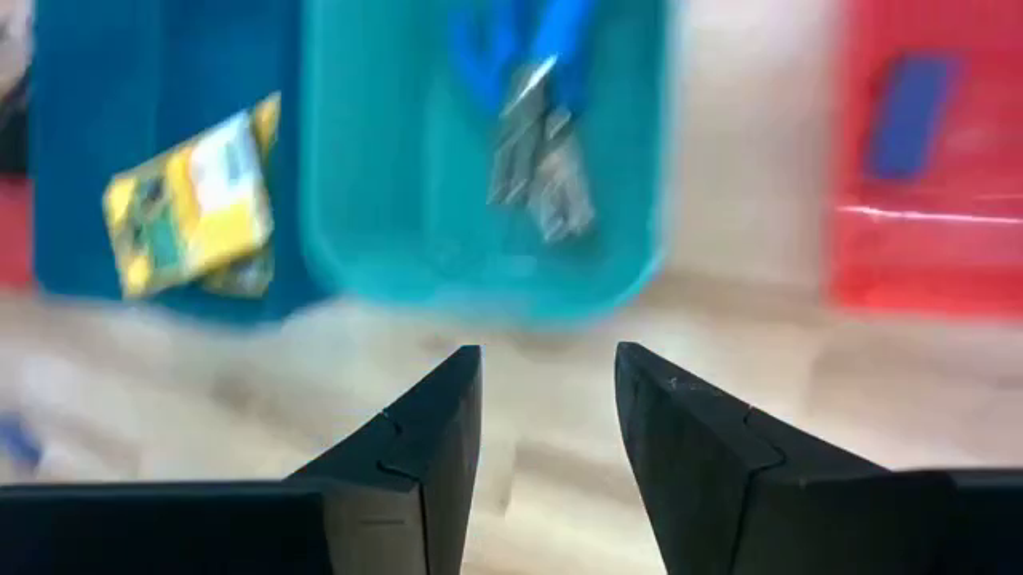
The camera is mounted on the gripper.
Prompt: Which one is more distant from the lens: the blue eraser block at (915, 98) or the teal bin at (409, 245)?
Response: the teal bin

Prompt: Length of the blue eraser block at (915, 98)? Roughly is fine.
Response: 5 centimeters

